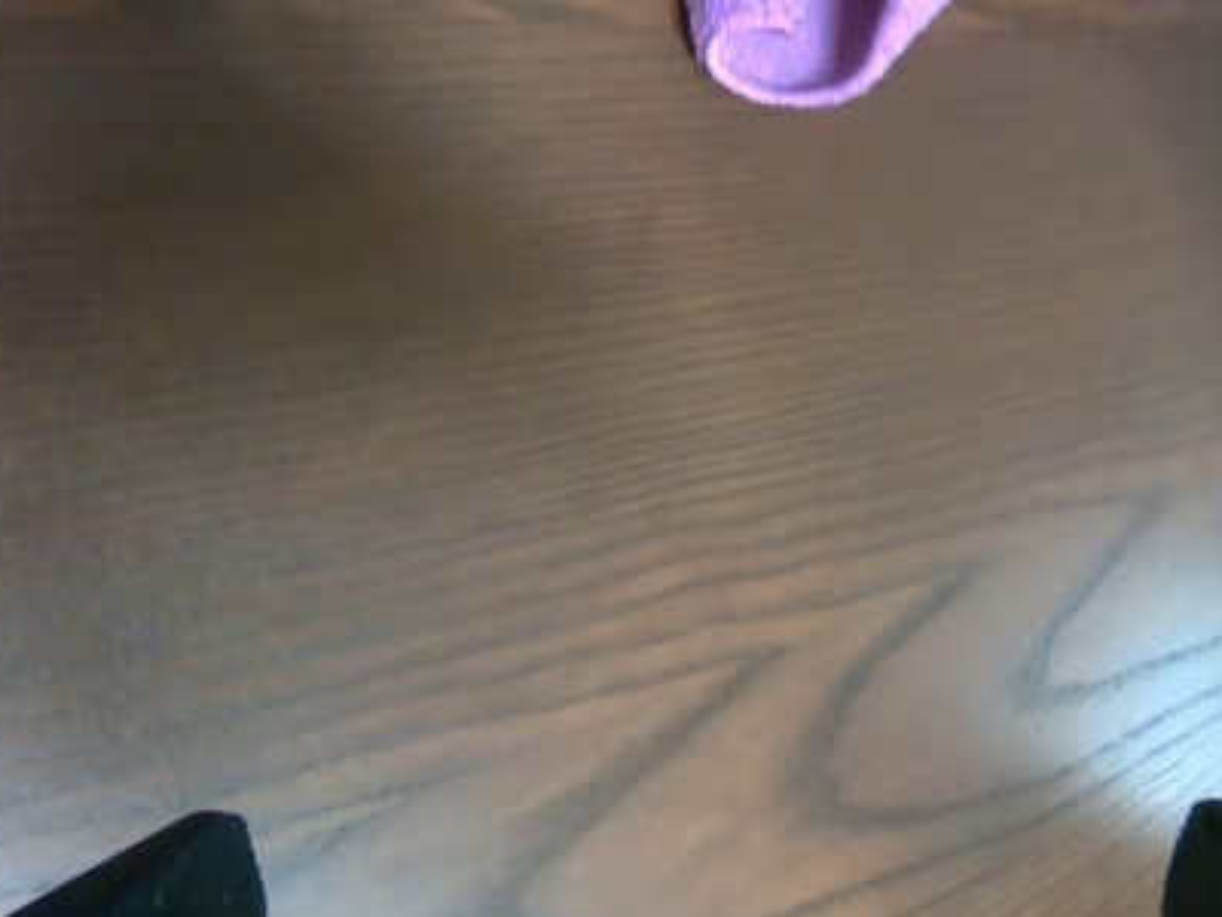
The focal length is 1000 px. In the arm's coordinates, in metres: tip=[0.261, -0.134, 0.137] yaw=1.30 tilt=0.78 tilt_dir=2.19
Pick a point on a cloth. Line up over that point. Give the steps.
Cloth: pixel (804, 16)
Spot straight below the gripper: (337, 718)
Offset right in the picture: about 0.124 m
Offset up in the picture: about 0.206 m
Picture right, in the arm's axes = (cos(yaw), sin(yaw)) = (cos(1.30), sin(1.30)) = (0.267, 0.964)
Picture up, in the arm's axes = (-sin(yaw), cos(yaw)) = (-0.964, 0.267)
Move = offset right * picture right + offset up * picture up = 0.124 * (0.267, 0.964) + 0.206 * (-0.964, 0.267) = (-0.165, 0.175) m
Goal = tip + move = (0.261, -0.134) + (-0.165, 0.175) = (0.096, 0.041) m
Distance to move = sqrt((-0.165)^2 + 0.175^2) = 0.241 m
Lined up before the move (within 0.02 m)? 0.241 >= 0.02, so no
